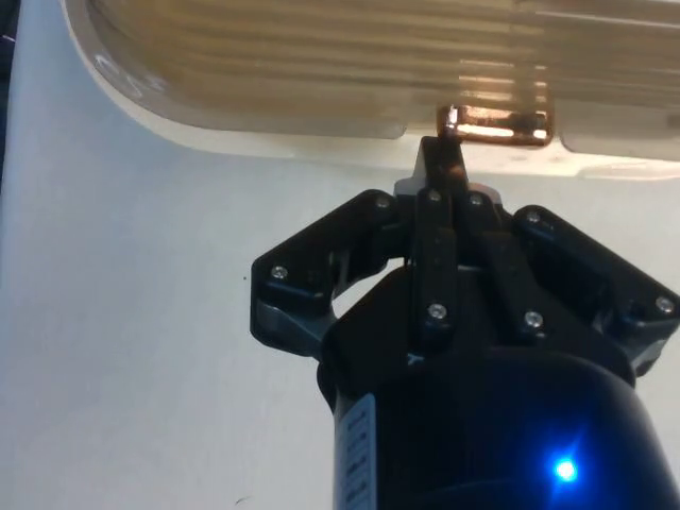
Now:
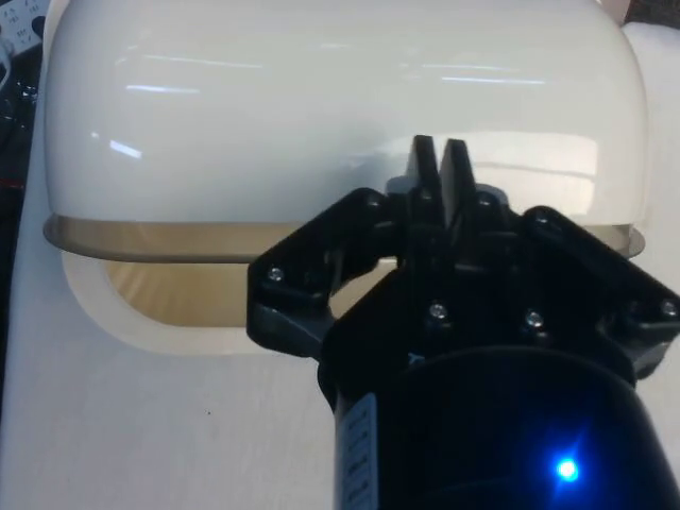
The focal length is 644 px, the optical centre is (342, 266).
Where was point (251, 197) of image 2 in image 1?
out of view
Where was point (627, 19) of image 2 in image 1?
out of view
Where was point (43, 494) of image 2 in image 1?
[43, 360]
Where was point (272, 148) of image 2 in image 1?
out of view
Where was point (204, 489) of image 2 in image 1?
[233, 368]
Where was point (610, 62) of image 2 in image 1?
out of view
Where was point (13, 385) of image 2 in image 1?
[8, 224]
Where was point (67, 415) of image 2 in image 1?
[73, 267]
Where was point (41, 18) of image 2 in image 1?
out of view
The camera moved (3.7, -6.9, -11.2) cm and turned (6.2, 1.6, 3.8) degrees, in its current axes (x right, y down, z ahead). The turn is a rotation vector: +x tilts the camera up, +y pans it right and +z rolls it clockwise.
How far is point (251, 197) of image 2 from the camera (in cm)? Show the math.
Same point in image 1: out of view, so can't triangulate
Depth by eye: about 29.1 cm
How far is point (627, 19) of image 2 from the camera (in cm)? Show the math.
Same point in image 1: out of view, so can't triangulate
Depth by eye: about 54.7 cm
